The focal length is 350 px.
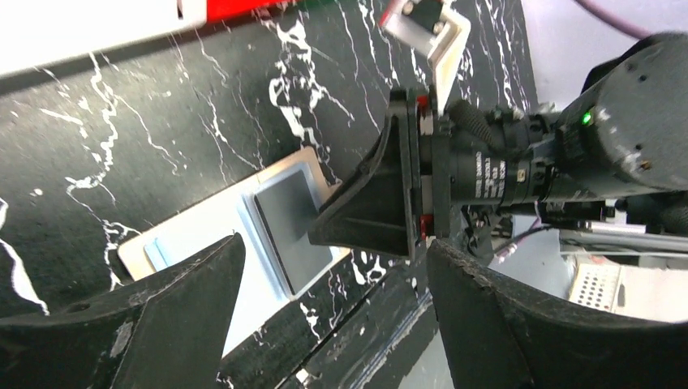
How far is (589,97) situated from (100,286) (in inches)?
10.35

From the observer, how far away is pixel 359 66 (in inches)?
13.02

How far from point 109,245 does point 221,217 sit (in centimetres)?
6.6

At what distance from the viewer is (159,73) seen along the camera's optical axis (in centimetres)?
21.5

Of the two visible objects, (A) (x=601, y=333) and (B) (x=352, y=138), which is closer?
(A) (x=601, y=333)

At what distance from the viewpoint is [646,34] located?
531 mm

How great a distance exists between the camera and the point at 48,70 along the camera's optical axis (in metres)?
0.180

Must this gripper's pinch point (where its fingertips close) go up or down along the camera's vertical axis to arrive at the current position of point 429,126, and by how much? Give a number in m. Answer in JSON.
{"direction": "up", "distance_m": 0.056}

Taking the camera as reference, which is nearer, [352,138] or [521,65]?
[352,138]

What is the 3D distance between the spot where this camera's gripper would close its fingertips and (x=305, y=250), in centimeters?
13.8

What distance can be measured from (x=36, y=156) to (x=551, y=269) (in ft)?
2.718

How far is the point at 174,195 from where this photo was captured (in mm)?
223

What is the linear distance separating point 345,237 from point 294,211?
4.8 centimetres

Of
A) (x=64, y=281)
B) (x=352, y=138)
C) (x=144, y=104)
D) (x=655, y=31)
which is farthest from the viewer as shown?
(x=655, y=31)

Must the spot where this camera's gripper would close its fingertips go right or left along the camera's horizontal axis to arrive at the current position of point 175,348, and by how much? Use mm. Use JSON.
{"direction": "left", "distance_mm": 38}

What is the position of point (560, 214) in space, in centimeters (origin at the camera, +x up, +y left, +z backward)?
(-2.1, -27.9, -43.6)

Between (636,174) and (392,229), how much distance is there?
134 mm

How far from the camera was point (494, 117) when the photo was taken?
212mm

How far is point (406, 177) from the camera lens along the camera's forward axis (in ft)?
0.679

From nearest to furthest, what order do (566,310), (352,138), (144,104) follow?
1. (566,310)
2. (144,104)
3. (352,138)

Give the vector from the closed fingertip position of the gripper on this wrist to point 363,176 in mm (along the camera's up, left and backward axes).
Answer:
(31, -19, -73)

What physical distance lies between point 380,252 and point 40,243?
19.4 cm

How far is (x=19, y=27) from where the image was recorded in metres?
0.141

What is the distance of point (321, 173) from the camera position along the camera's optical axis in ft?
0.975

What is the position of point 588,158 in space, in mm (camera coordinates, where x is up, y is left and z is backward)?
(17, -110, -151)

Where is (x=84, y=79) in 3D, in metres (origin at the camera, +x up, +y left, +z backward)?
(0.065, 0.139, -0.190)

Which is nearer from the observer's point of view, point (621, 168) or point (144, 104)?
point (621, 168)
